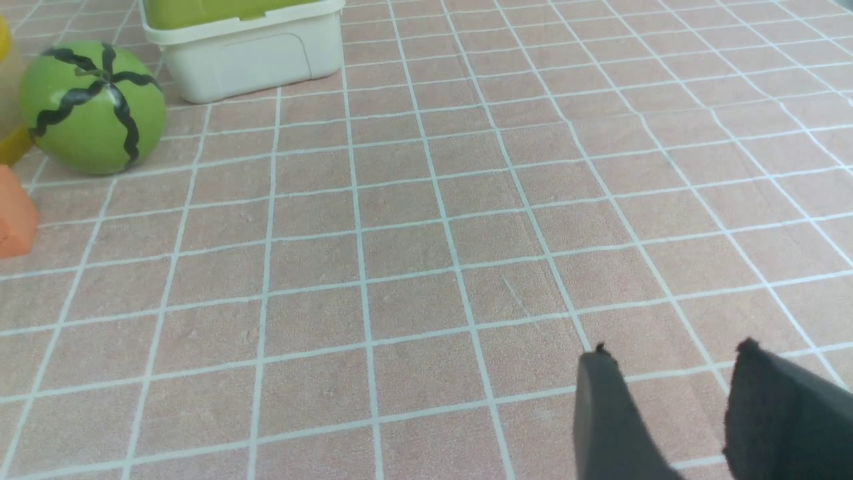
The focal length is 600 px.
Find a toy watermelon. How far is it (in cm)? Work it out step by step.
Pixel: (94, 107)
Opposite edges: (33, 138), (151, 73)
Size in pixels = √((151 − 33)² + (138 − 73)²) = 135 px
Actual size ≈ 7.4 cm
Distance = focal length × actual size ÷ size in pixels = 600 × 7.4 ÷ 135 = 32.9 cm
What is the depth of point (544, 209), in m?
0.337
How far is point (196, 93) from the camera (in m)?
0.445
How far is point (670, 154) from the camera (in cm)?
36.6
